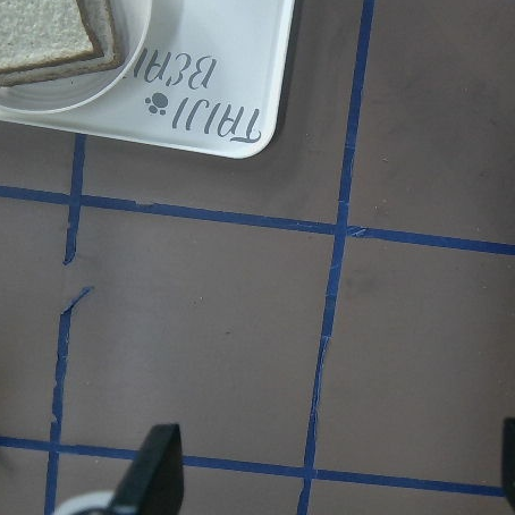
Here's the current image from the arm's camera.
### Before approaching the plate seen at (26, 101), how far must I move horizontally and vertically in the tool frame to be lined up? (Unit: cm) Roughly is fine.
It's 26 cm left and 15 cm up.

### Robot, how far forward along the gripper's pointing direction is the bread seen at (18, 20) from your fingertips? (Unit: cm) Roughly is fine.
Around 28 cm to go.

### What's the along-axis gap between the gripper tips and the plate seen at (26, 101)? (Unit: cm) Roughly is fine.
Around 32 cm to go.

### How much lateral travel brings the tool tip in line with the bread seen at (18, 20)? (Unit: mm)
Roughly 238 mm left.

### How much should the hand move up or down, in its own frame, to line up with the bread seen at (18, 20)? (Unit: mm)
Shift 206 mm up.

